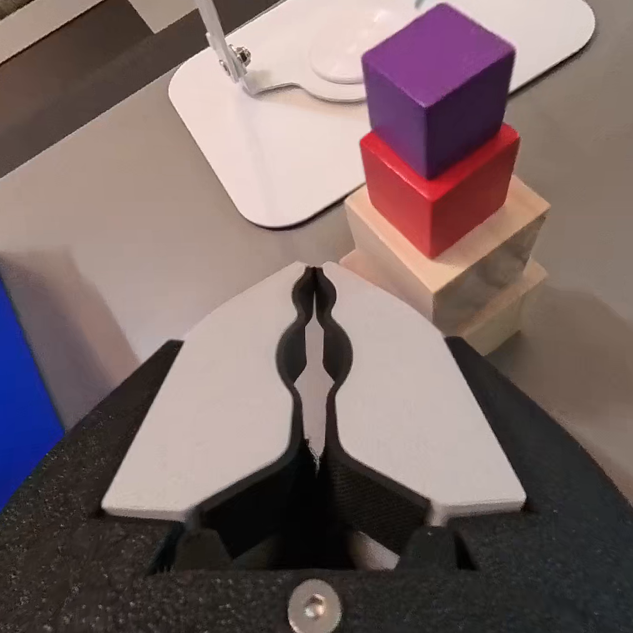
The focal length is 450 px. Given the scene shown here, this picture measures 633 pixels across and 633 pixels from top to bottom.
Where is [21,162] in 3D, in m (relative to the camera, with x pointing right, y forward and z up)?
(-0.205, 0.306, 0.108)

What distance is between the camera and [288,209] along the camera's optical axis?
0.774 ft

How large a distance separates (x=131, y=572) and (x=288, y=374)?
0.049m

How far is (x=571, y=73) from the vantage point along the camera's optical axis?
0.233 metres

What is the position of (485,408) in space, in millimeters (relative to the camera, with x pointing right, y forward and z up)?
(30, 80, -16)

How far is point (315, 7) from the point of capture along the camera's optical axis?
29.4 centimetres

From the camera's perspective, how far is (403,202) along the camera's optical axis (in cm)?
10.2

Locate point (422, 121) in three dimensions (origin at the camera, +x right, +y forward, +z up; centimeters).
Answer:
(1.9, 7.8, 3.5)

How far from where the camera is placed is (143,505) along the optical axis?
0.066 metres

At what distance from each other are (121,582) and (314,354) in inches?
5.99

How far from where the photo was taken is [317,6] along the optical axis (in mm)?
293

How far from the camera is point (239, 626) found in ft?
0.164

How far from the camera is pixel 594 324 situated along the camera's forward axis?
0.185 meters

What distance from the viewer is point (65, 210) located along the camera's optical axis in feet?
0.914
